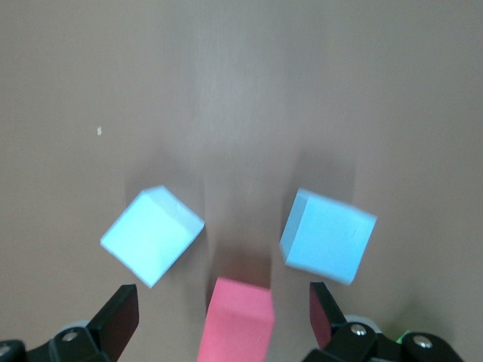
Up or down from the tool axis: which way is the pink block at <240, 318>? Down
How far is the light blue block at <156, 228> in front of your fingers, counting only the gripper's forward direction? 3.6 in
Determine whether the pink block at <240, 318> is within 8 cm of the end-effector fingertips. No
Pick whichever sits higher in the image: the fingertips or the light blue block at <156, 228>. The light blue block at <156, 228>
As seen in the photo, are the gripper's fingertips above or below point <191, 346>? Above
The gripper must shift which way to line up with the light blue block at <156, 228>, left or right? Left
